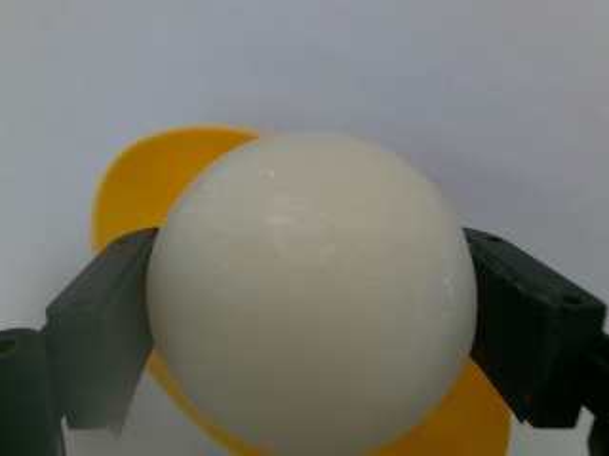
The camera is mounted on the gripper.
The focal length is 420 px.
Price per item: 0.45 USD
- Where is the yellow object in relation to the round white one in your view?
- The yellow object is beneath the round white one.
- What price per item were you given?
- 0.45 USD
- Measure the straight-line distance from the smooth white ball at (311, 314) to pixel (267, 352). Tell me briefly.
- That's roughly 1.0 centimetres.
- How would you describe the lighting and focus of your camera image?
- Dim, soft lighting and slightly blurry
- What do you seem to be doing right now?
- Gripping a white ball over something yellow
